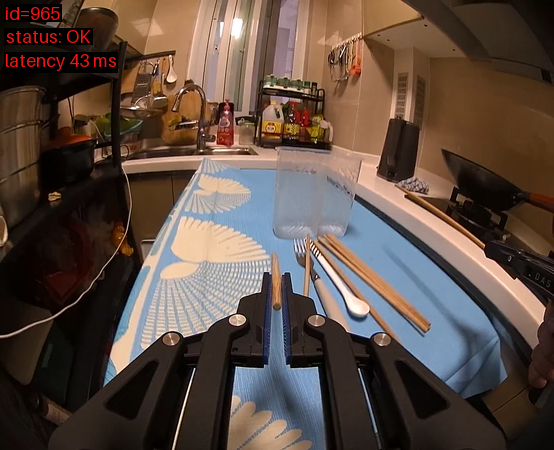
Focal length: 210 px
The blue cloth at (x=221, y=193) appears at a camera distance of 0.53m.
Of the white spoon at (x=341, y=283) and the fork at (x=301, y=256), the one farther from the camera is the fork.
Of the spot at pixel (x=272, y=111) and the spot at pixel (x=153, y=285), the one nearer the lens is the spot at pixel (x=153, y=285).
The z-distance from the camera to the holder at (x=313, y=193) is 0.36m.
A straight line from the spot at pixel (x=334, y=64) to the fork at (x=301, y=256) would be 1.23m long.
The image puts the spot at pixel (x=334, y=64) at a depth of 0.97m.
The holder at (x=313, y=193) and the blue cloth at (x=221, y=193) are 0.27m apart.
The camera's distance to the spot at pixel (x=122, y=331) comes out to 0.15m.
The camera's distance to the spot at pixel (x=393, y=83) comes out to 0.83m.
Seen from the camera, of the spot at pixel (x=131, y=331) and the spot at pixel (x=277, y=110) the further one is the spot at pixel (x=277, y=110).
